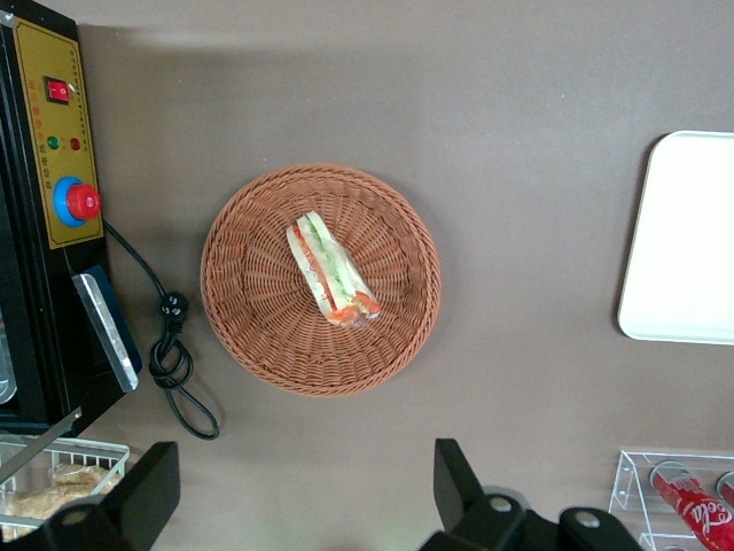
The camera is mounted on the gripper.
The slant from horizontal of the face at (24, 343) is 2°.
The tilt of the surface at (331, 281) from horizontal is 45°.
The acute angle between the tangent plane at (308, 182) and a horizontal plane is 54°.
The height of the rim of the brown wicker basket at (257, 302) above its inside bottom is 4.4 cm.
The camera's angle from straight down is 14°.
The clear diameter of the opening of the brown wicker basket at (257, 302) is 27.1 cm.
